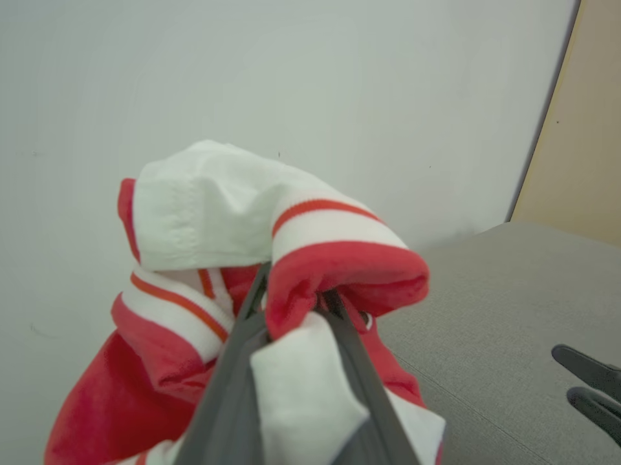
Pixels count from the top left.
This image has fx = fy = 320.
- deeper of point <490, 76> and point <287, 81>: point <490, 76>
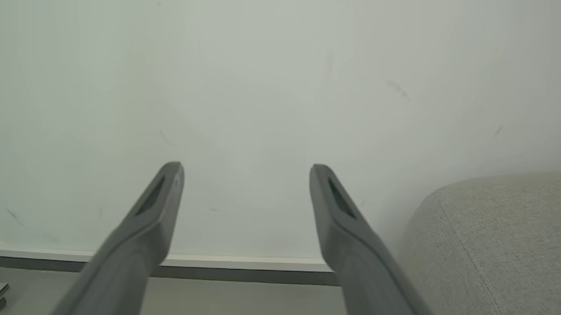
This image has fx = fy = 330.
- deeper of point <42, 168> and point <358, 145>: point <42, 168>
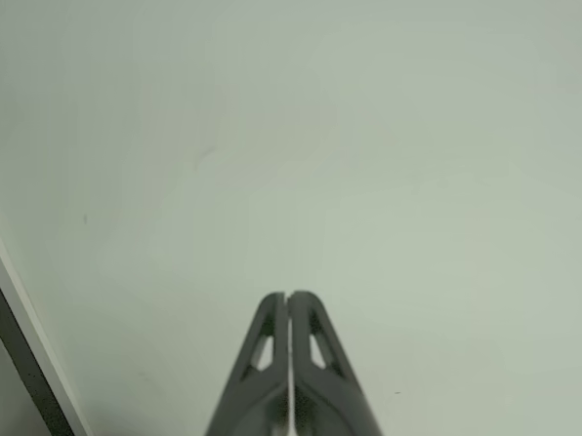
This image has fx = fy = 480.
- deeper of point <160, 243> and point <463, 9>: point <160, 243>
